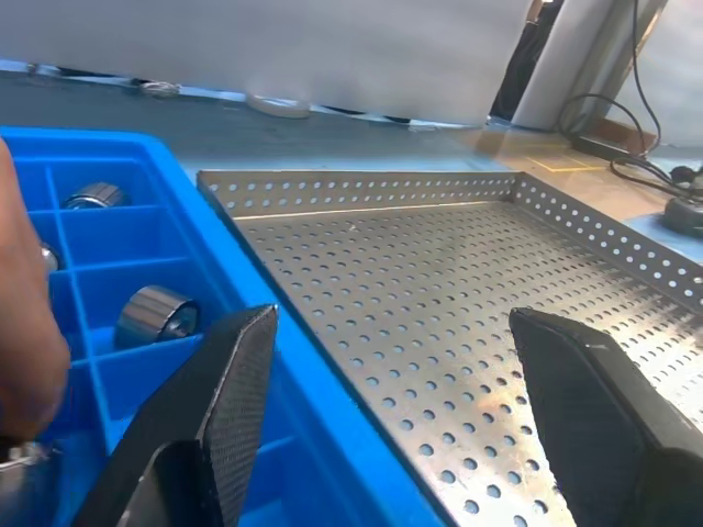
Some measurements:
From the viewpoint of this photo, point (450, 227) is 0.424 metres away.
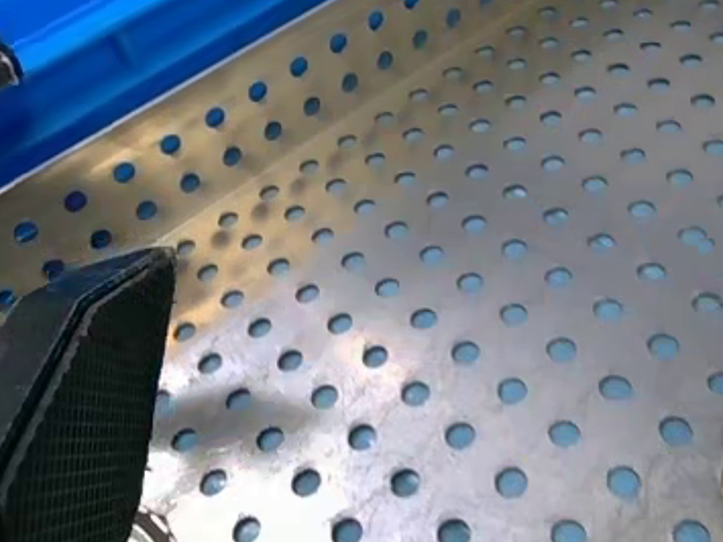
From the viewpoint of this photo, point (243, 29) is 0.243 metres away.
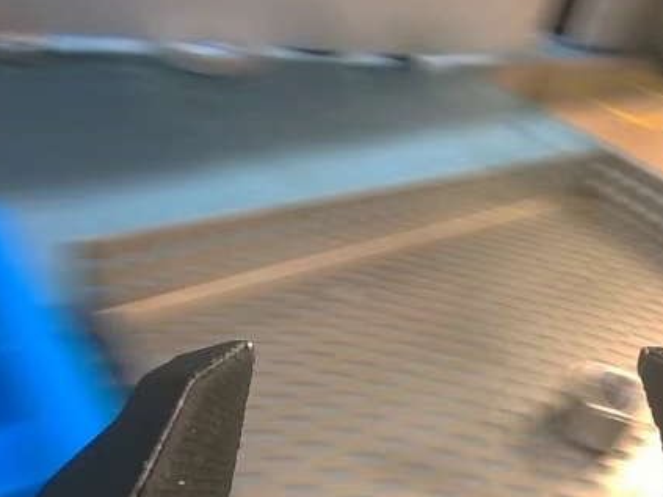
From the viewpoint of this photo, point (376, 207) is 0.367 metres away.
